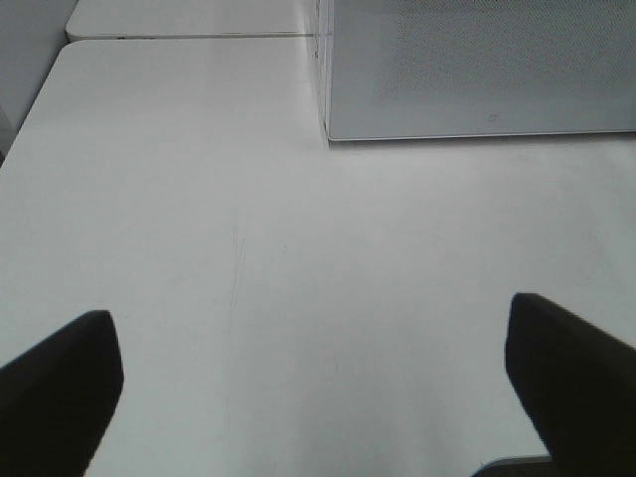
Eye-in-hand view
- How far apart are the fingertips and the microwave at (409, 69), in centimeters? Digits only.
= 38.9
